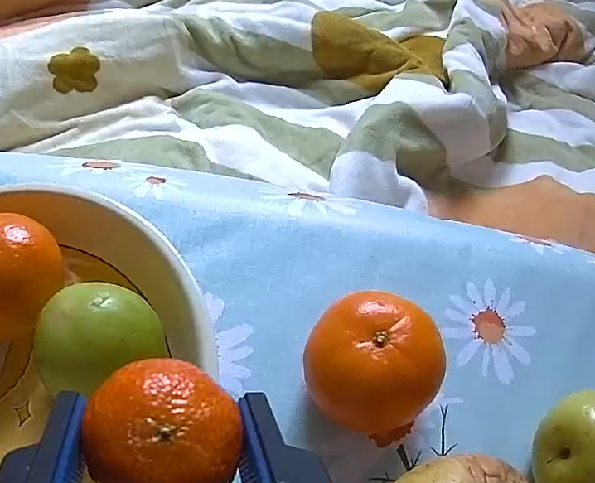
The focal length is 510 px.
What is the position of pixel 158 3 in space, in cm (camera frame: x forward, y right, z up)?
(68.3, -18.6, 36.0)

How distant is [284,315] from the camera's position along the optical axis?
0.24 m

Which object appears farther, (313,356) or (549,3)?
(549,3)

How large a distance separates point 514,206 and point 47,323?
465 millimetres

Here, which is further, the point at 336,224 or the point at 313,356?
the point at 336,224

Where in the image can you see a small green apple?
(585, 446)

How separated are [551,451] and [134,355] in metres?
0.18

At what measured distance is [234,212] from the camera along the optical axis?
0.27 m

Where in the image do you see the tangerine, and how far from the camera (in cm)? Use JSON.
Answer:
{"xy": [162, 435], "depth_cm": 9.0}

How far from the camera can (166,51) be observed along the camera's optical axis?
58.3 cm

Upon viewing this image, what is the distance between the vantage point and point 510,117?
65.2cm

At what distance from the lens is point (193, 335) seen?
19.3cm

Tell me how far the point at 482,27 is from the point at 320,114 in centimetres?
28.6

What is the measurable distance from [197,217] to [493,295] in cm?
16.5

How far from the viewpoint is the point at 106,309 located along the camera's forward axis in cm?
17.6

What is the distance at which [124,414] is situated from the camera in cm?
9.2

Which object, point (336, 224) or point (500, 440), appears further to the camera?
point (336, 224)

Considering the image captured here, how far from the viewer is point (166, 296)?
211mm

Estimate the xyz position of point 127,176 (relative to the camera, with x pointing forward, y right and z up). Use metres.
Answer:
(0.285, -0.098, 0.039)
